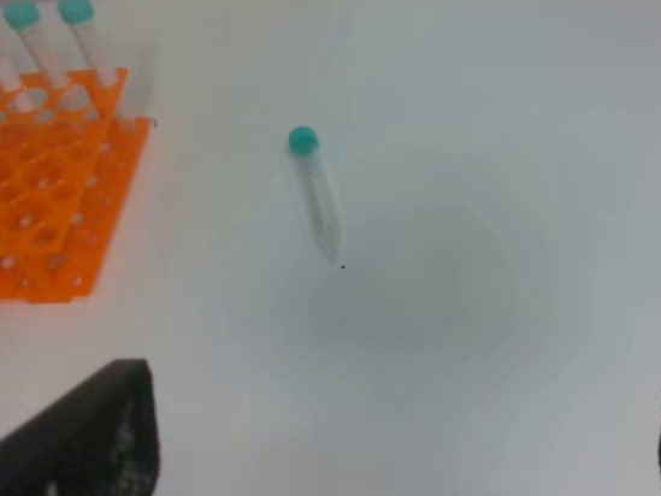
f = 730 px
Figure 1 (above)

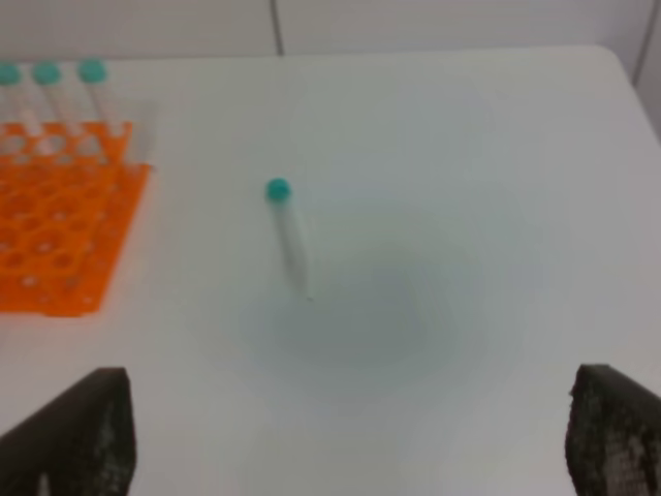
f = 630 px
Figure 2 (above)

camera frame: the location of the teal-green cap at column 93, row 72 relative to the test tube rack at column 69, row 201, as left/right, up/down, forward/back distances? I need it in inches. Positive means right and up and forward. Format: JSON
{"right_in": 0.5, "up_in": 3.9, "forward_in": 0.4}
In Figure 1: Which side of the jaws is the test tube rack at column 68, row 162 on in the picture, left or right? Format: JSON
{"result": "left"}
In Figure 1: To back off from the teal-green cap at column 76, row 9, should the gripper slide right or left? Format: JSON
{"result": "right"}
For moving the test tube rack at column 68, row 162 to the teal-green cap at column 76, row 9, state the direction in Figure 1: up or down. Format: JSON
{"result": "up"}
